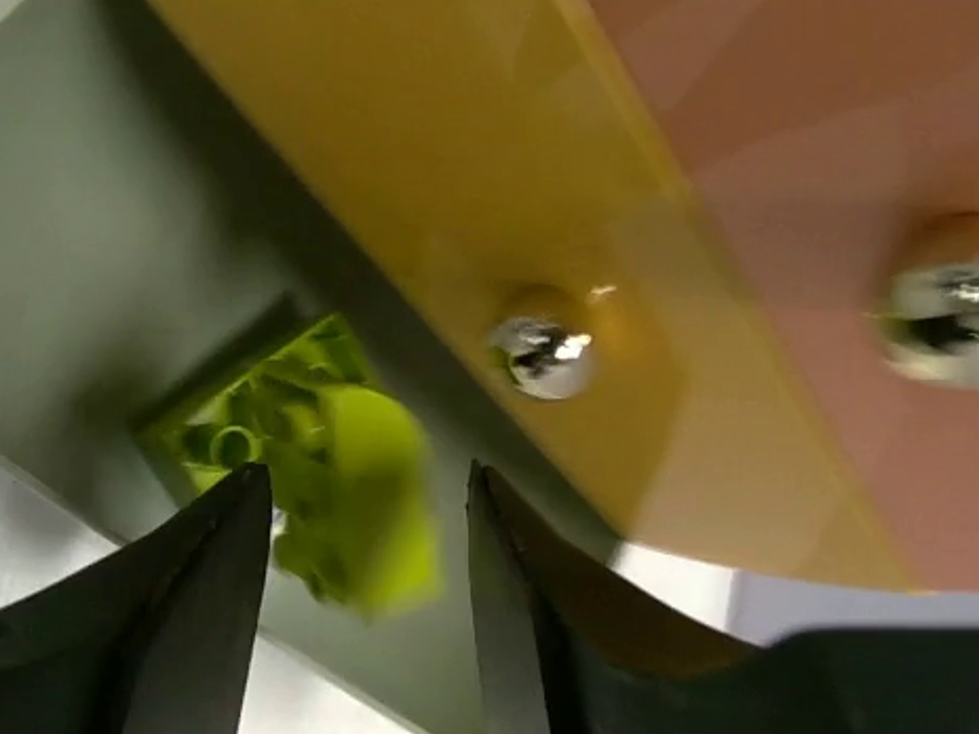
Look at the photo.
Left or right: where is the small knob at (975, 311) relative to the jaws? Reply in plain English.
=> To grasp the small knob at (975, 311), the jaws have to slide right.
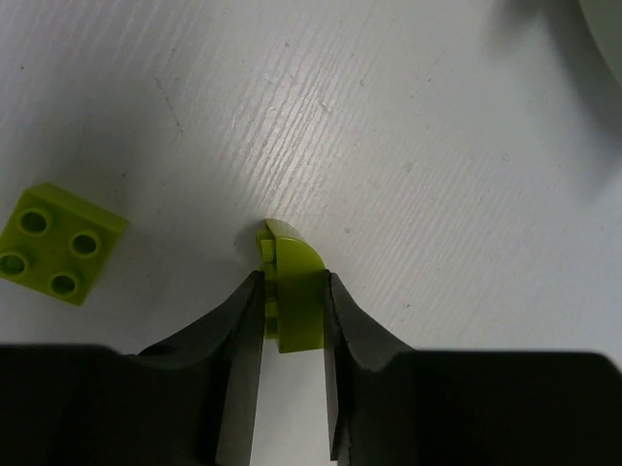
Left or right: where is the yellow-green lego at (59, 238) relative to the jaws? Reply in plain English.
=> To grasp the yellow-green lego at (59, 238), the jaws have to slide left.
